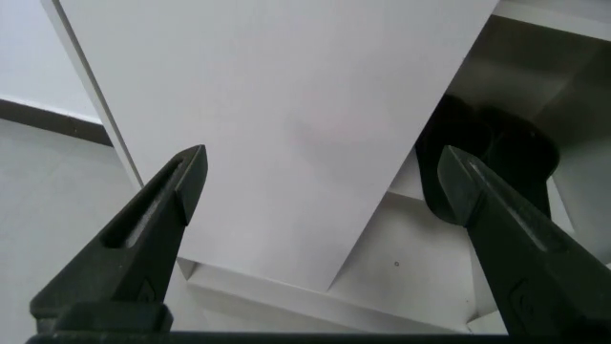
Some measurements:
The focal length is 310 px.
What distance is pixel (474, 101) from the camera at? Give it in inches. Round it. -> From where the picture was taken, pixel (474, 101) is about 15in away.
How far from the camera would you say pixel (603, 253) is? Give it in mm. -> The depth of pixel (603, 253) is 270mm.
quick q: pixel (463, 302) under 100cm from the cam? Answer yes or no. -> yes
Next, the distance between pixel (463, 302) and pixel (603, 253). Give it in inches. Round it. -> Between pixel (463, 302) and pixel (603, 253), the distance is 9in.
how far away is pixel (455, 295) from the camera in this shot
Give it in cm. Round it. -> In this image, the depth of pixel (455, 295) is roughly 45cm.
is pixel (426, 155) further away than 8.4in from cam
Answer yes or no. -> yes
